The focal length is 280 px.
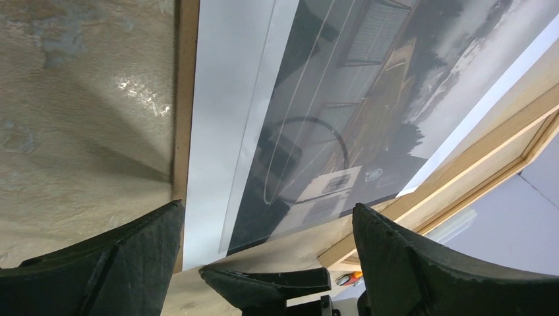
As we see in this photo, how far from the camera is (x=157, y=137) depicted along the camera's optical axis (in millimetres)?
126

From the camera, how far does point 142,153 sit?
12.9cm

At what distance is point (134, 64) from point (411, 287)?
11.5 cm

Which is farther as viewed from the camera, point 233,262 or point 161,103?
point 233,262

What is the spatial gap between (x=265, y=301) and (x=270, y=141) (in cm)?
18.8

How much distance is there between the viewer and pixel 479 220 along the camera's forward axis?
0.87m

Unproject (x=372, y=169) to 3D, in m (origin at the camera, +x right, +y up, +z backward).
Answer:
(0.080, -0.008, -0.257)

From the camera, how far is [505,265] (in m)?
0.80

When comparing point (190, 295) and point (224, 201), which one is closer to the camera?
point (224, 201)

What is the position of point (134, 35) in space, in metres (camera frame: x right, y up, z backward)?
(-0.049, 0.041, -0.092)

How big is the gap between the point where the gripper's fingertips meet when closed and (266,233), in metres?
0.11

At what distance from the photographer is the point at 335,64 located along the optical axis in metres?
0.14

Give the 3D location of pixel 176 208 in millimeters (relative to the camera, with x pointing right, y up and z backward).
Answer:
(-51, -23, -134)

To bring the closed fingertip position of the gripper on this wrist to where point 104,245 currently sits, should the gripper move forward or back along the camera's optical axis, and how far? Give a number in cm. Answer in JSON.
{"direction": "back", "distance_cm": 6.3}

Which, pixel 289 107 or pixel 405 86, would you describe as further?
pixel 405 86

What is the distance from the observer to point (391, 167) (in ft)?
0.91

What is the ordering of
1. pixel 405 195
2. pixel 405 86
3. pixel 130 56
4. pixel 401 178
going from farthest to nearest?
pixel 405 195, pixel 401 178, pixel 405 86, pixel 130 56

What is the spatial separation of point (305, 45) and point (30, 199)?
0.14 m

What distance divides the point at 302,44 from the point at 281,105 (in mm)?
32

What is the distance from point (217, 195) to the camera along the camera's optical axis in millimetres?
176

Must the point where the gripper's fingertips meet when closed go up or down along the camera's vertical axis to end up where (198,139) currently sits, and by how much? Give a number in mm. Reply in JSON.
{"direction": "up", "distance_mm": 34}

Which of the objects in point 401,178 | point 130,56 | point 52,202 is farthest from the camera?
point 401,178

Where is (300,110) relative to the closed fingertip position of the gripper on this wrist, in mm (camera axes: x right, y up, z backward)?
(17, 51, -5)

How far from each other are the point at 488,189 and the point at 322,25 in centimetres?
65.9

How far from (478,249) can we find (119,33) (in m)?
1.03

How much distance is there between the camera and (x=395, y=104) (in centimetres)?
19.3

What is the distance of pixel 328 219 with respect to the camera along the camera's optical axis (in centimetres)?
30.1
